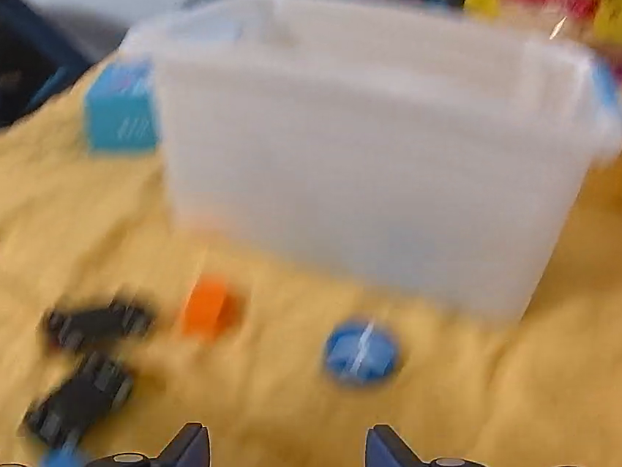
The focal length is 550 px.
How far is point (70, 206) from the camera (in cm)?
36.6
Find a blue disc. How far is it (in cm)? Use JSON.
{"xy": [358, 353], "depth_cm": 27.5}
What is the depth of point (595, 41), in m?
0.405
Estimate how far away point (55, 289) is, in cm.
30.9
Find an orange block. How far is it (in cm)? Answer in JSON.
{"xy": [211, 310], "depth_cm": 28.9}
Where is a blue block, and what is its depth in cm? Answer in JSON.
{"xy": [118, 102], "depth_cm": 40.0}
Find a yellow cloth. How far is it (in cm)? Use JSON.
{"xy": [24, 225], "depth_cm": 35.3}
